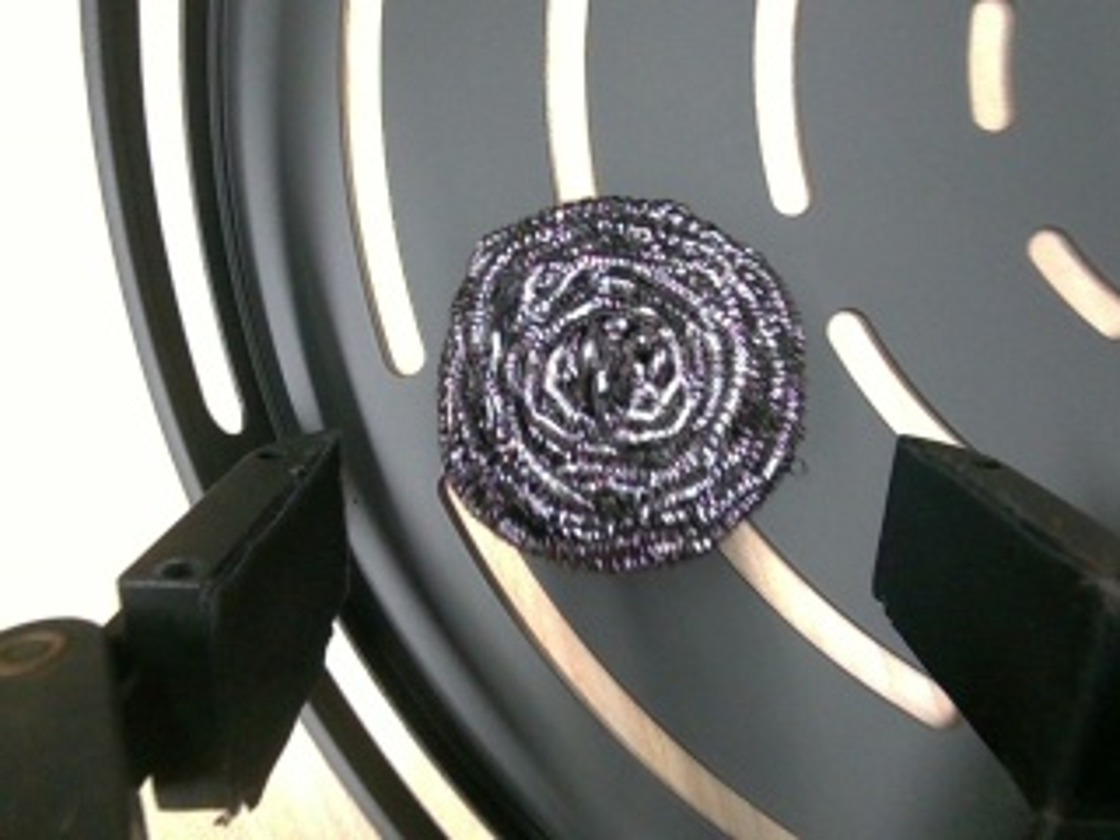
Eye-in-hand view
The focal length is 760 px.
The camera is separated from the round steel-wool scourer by 11.0 cm.
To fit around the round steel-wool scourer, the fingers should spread 5.5 cm.
